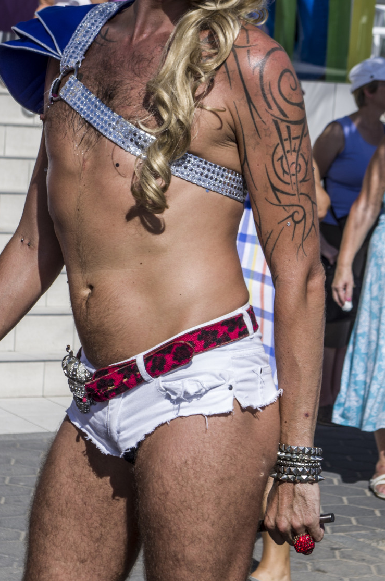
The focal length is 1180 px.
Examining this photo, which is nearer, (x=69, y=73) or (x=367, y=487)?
(x=69, y=73)

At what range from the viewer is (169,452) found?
2328mm

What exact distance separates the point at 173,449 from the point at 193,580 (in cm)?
25

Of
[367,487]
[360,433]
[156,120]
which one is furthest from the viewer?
[360,433]

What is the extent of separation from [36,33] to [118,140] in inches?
17.1

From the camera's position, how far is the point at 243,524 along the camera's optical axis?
235 centimetres

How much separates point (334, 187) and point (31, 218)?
4880mm

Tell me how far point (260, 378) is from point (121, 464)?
35 centimetres

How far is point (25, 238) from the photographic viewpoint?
9.07 feet

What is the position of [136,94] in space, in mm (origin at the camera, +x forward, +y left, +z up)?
(2410, 115, 402)

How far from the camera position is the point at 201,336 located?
7.73 feet

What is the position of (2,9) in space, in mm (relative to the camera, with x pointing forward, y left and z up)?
(11002, 1777, 2629)

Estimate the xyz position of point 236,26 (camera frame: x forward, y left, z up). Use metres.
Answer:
(2.36, -0.09, 0.53)

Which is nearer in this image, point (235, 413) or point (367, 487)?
point (235, 413)

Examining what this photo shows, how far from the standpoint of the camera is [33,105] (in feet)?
9.29

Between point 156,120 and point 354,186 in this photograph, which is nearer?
point 156,120

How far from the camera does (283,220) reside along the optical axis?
242 centimetres

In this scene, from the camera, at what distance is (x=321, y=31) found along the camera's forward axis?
9854 mm

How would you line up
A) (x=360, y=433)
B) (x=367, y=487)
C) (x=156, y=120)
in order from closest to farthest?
(x=156, y=120) → (x=367, y=487) → (x=360, y=433)

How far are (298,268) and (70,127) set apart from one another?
566mm

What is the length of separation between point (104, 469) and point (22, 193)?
21.4 feet

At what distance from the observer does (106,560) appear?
98.0 inches

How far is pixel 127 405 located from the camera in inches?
94.6
